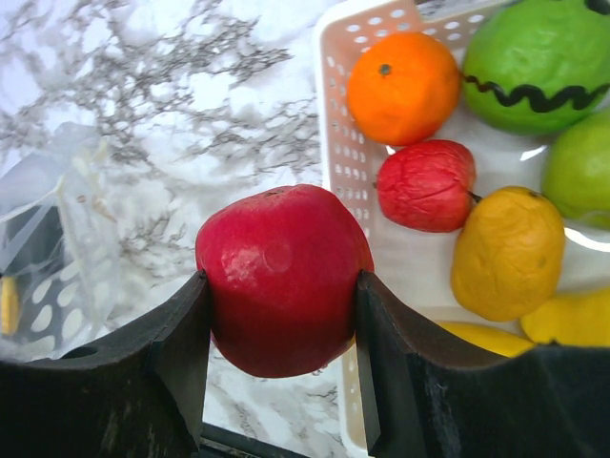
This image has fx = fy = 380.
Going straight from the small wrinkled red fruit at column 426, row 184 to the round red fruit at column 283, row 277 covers 5.8 inches.
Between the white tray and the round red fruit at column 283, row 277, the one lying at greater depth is the white tray.
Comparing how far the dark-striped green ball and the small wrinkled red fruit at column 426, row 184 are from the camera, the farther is the small wrinkled red fruit.
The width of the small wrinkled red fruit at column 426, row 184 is 2.4 inches.
